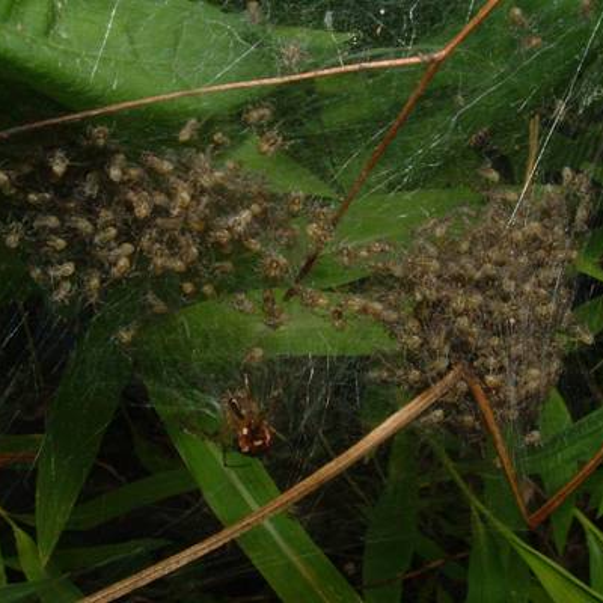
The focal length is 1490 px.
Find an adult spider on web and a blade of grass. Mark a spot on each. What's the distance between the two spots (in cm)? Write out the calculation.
Adult spider on web: pixel (246, 421), depth ≈ 20.1 cm
Blade of grass: pixel (77, 425), depth ≈ 20.2 cm
Offset across the image ≈ 2.3 cm
Depth offset = 20.2 - 20.1 = 0.1 cm
Total distance = √(offset across the image² + depth offset²) = √(2.3² + 0.1²) = 2.3 cm
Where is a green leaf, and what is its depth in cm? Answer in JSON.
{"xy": [249, 330], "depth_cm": 19.4}
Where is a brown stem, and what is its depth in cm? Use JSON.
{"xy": [195, 94], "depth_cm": 18.0}
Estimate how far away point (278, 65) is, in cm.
18.8
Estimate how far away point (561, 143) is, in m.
0.215
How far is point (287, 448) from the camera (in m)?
0.209
